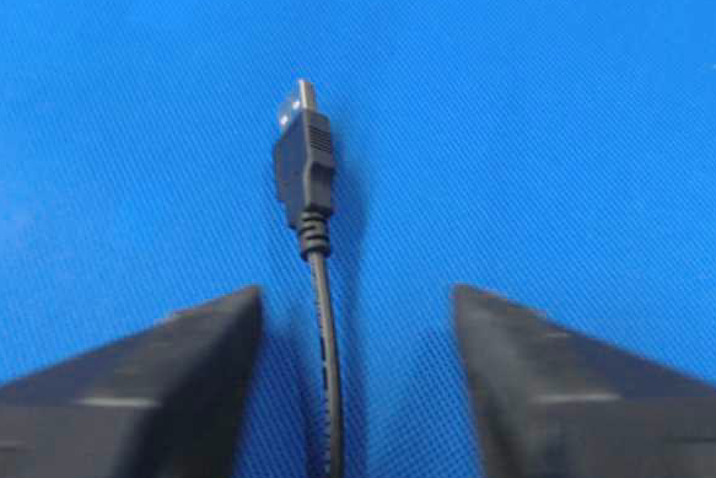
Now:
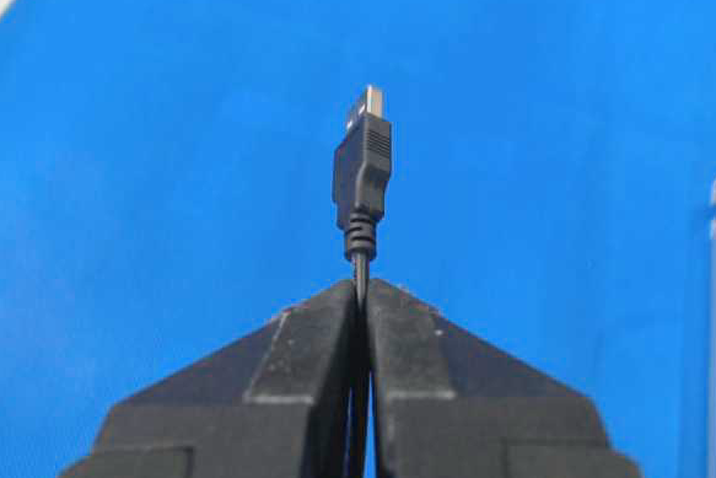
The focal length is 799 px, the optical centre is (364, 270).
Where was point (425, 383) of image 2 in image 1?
on the gripper
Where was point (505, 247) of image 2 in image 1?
[583, 49]
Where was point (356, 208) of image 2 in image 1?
moved
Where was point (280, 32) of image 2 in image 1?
out of view
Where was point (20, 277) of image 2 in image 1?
out of view
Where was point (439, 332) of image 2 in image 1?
on the gripper
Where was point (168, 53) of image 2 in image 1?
out of view
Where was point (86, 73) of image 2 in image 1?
out of view
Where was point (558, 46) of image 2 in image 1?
out of view
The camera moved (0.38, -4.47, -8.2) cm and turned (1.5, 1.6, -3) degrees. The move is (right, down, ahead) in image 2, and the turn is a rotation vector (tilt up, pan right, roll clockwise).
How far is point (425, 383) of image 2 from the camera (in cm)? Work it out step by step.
In image 1: it moves with the camera, so can't triangulate
Depth by eye ≈ 9.4 cm
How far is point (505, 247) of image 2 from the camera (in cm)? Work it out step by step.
In image 1: (583, 49)
Lens distortion: small
Without the rotation = (583, 49) rotated by (-1.5, -1.6, 3) degrees = (568, 84)
Disparity in y = 84 − 247 = -163 px
Pixels from centre = 84 − 270 = -186 px
Depth = (focal length × move down − pixels from centre × move ahead) / disparity = (799 × (-4.47) − (-186) × (-8.2)) / (-163) = (-3571.53 − 1525.2) / (-163) = -5096.73 / (-163) = 31.3 cm
